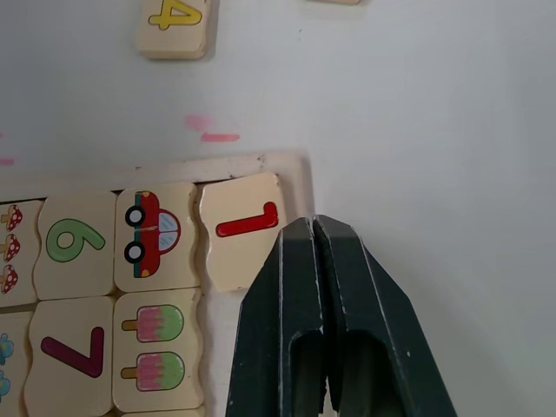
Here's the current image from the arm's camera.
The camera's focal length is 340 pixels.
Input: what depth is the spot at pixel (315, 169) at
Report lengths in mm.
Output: about 117 mm
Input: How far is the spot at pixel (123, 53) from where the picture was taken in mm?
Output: about 134 mm
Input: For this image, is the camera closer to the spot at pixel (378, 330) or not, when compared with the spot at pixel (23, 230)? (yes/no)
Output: yes
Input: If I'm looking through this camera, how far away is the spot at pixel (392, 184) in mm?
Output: about 114 mm
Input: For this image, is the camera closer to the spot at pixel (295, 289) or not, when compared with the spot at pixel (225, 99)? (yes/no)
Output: yes
